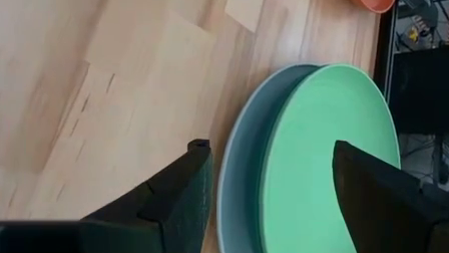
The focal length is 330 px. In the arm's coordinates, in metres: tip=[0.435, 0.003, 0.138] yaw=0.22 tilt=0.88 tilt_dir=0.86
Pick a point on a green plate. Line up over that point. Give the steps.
Green plate: at (336, 109)
Spot straight below the gripper: (106, 144)
Error right in the picture ≈ 0.239 m
Error up in the picture ≈ 0.035 m
Picture right, in the arm's axes = (cos(yaw), sin(yaw)) = (cos(0.22), sin(0.22)) = (0.976, 0.218)
Picture up, in the arm's axes = (-sin(yaw), cos(yaw)) = (-0.218, 0.976)
Move = error right × picture right + error up × picture up = 0.239 × (0.976, 0.218) + 0.035 × (-0.218, 0.976) = (0.226, 0.086) m
Target = tip + move = (0.435, 0.003) + (0.226, 0.086) = (0.661, 0.089) m
Distance to move = √(0.226² + 0.086²) = 0.242 m
Lined up to begin with (within 0.02 m)? 0.242 ≥ 0.02, so no
